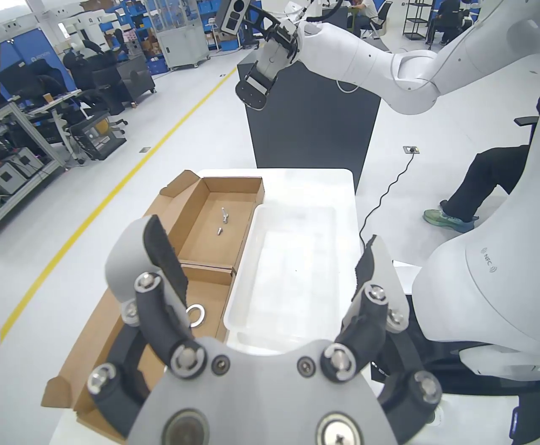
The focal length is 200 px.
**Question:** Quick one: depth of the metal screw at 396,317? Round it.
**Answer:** 8cm.

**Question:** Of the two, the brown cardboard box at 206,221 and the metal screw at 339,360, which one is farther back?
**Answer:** The brown cardboard box.

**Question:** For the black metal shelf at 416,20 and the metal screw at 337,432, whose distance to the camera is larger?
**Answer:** The black metal shelf.

